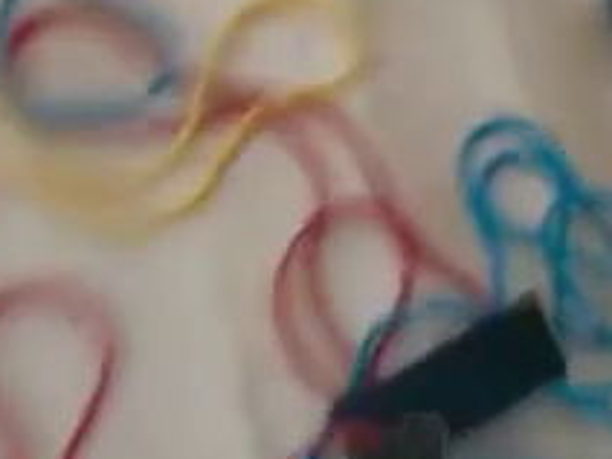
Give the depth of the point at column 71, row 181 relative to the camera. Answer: 228 millimeters
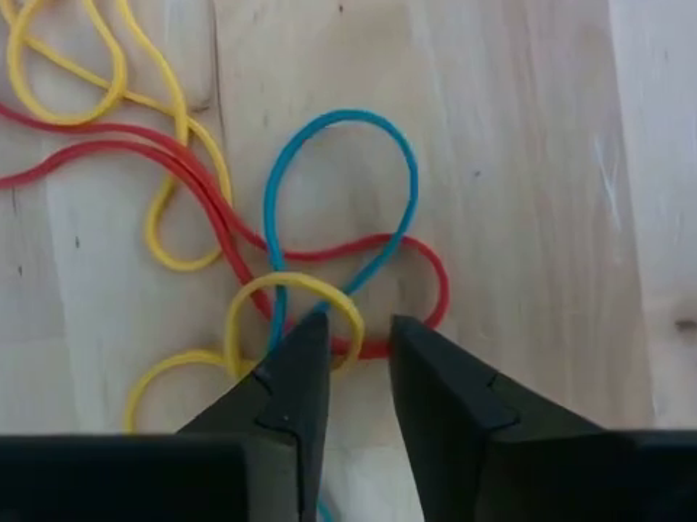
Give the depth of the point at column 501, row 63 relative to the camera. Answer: 106 millimeters
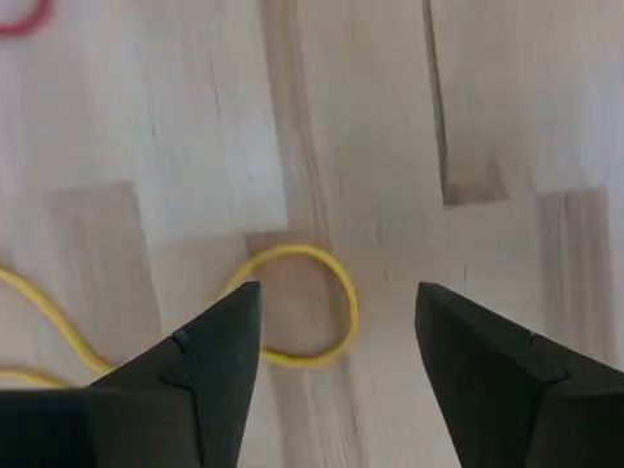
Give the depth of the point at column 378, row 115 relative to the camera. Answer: 117 millimeters
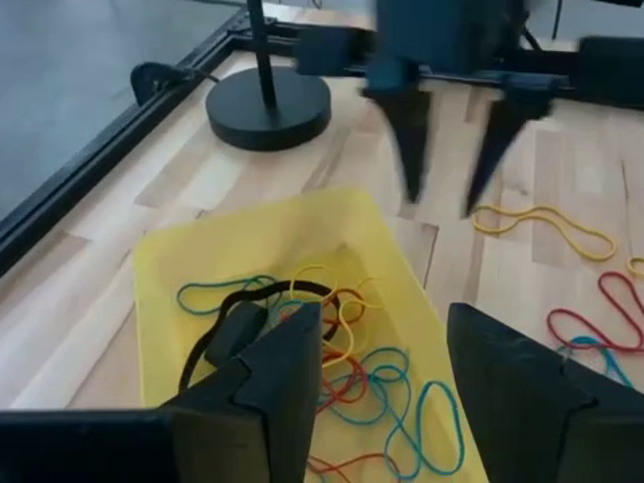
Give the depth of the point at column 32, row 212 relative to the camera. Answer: 427 millimeters
